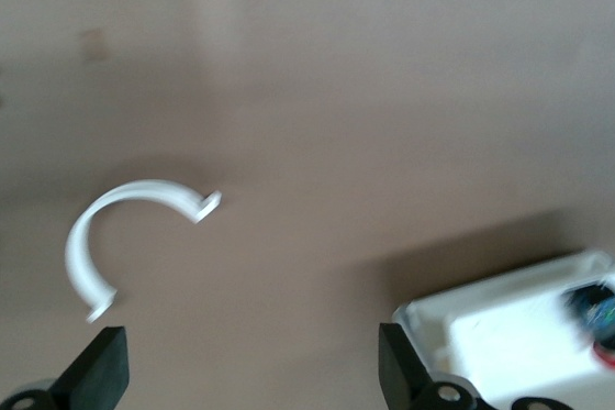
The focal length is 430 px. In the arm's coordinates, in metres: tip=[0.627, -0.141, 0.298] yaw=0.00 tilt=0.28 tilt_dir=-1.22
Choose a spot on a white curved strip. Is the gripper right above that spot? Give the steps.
White curved strip: pixel (182, 199)
Going straight down, the gripper lands at: (242, 131)
Error right in the picture ~ -0.067 m
Error up in the picture ~ -0.068 m
Picture right, in the arm's axes = (cos(yaw), sin(yaw)) = (cos(0.00), sin(0.00)) = (1.000, 0.000)
Picture up, in the arm's axes = (-sin(yaw), cos(yaw)) = (0.000, 1.000)
Move = error right * picture right + error up * picture up = -0.067 * (1.000, 0.000) + (-0.068) * (0.000, 1.000) = (-0.067, -0.068) m
New position = tip + move = (0.627, -0.141) + (-0.067, -0.068) = (0.560, -0.209) m
Length of the move = sqrt((-0.067)**2 + (-0.068)**2) = 0.095 m
Lined up (within 0.02 m)? 0.095 >= 0.02, so no
